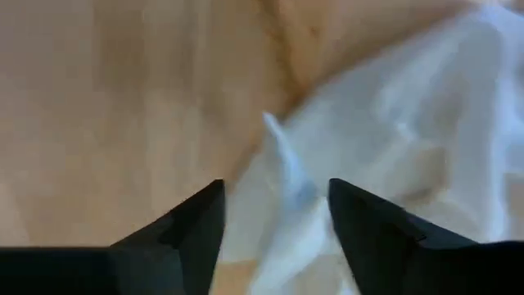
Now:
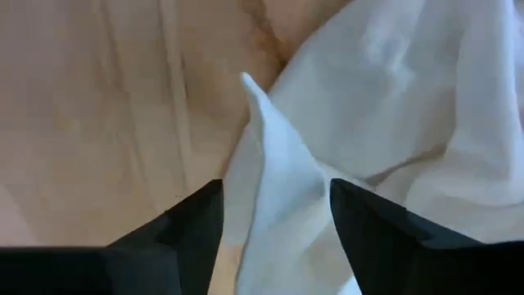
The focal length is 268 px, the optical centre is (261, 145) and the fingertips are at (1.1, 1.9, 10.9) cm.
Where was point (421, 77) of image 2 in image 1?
[422, 137]
